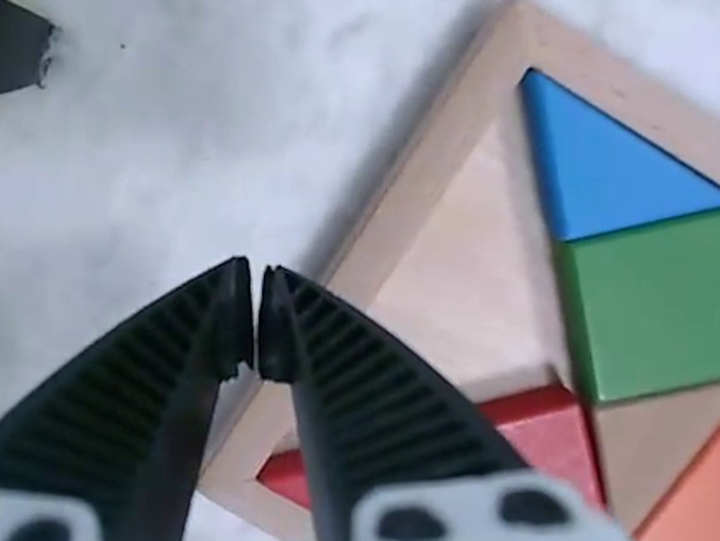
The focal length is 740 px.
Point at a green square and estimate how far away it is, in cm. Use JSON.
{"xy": [661, 304], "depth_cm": 14.6}
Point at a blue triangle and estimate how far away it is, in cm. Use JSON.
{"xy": [607, 180], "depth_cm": 14.3}
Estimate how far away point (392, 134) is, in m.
0.150
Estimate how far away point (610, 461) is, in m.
0.153
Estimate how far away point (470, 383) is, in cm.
15.8
